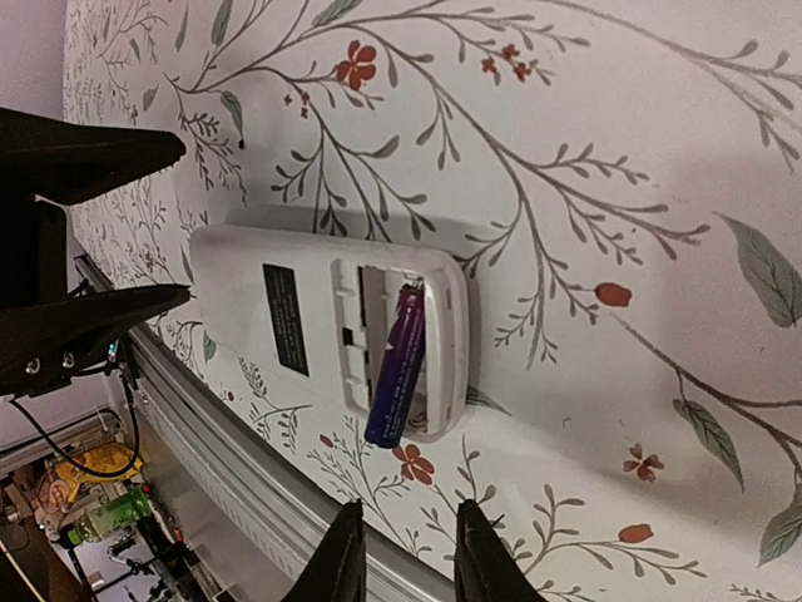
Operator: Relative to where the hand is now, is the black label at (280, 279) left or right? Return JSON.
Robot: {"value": "left"}
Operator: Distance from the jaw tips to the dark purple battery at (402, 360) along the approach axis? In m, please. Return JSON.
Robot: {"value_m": 0.028}
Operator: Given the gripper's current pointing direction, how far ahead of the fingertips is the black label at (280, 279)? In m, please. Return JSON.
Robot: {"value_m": 0.059}
